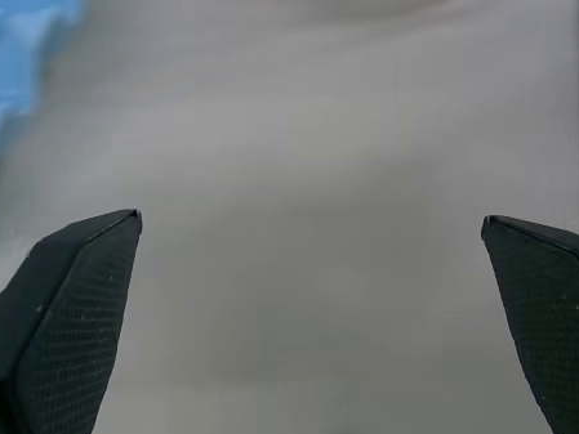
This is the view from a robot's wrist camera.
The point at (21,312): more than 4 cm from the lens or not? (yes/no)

yes

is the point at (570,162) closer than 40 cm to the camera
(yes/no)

yes

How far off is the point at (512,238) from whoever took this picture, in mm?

about 93 mm

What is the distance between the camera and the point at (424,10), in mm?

about 226 mm

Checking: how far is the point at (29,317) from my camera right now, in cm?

about 6 cm

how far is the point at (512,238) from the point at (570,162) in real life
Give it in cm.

about 10 cm

